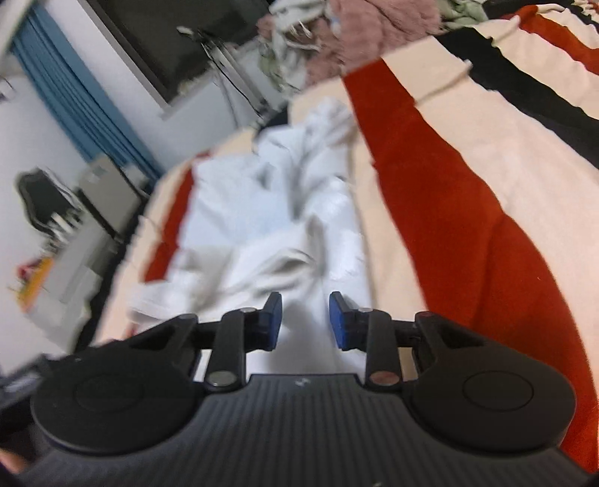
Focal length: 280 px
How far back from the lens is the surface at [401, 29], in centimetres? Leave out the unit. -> 75.9
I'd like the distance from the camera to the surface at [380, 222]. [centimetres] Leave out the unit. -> 21.8
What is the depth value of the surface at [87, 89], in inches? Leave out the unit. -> 49.0
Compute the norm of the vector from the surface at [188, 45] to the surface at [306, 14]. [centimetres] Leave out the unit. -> 93.7
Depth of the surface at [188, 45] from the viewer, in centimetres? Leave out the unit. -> 132.6
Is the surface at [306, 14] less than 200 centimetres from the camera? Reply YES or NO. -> YES
